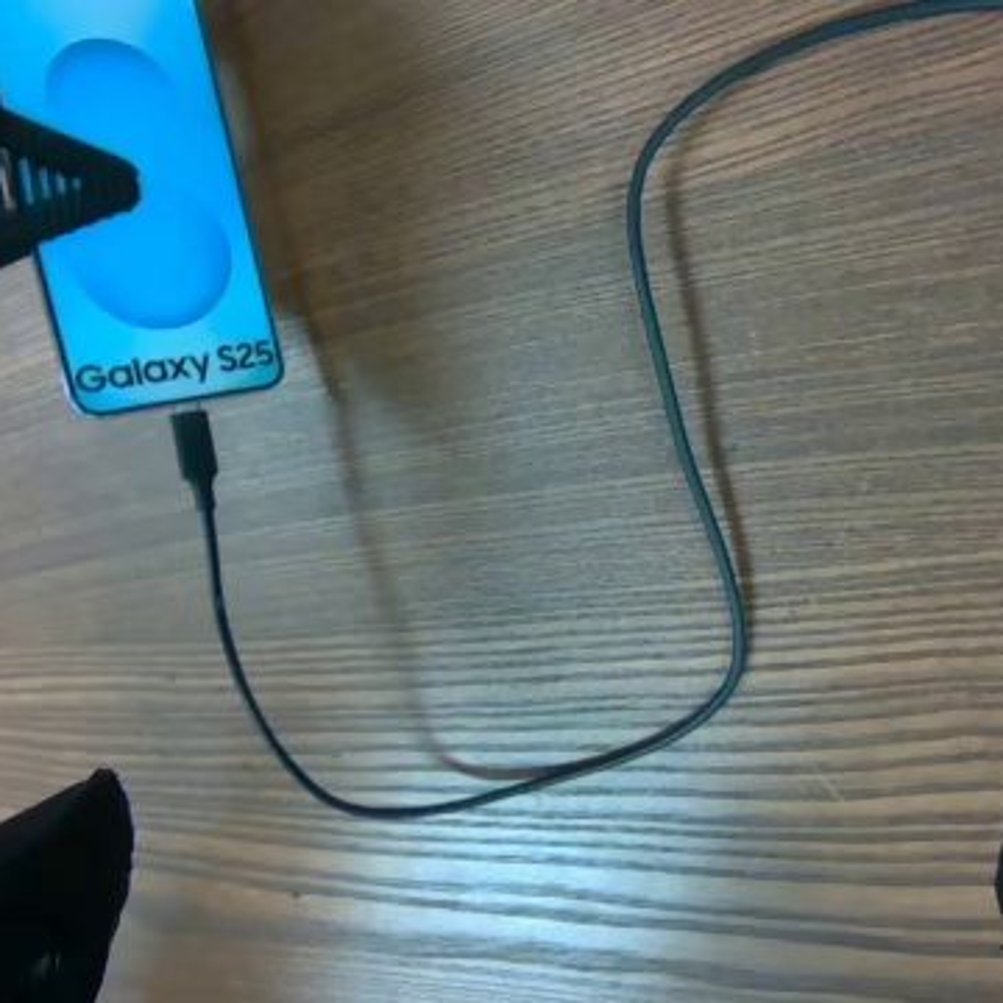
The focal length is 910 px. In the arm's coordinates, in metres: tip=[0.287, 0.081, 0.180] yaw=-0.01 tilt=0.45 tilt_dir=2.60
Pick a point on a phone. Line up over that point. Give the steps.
Phone: at (96, 65)
Where the gripper would land: (818, 495)
Error right in the picture ≈ -0.226 m
Error up in the picture ≈ 0.131 m
Picture right, in the arm's axes = (cos(yaw), sin(yaw)) = (cos(-0.01), sin(-0.01)) = (1.000, -0.010)
Picture up, in the arm's axes = (-sin(yaw), cos(yaw)) = (0.010, 1.000)
Move = error right × picture right + error up × picture up = -0.226 × (1.000, -0.010) + 0.131 × (0.010, 1.000) = (-0.225, 0.133) m
New position = tip + move = (0.287, 0.081) + (-0.225, 0.133) = (0.062, 0.214) m
Length of the move = √((-0.225)² + 0.133²) = 0.261 m
Lined up before moving (within 0.02 m)? 0.261 ≥ 0.02, so no
